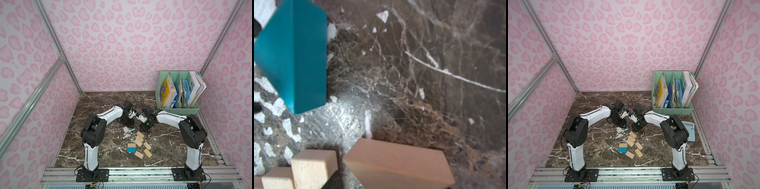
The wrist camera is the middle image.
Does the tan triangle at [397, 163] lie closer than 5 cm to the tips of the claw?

yes

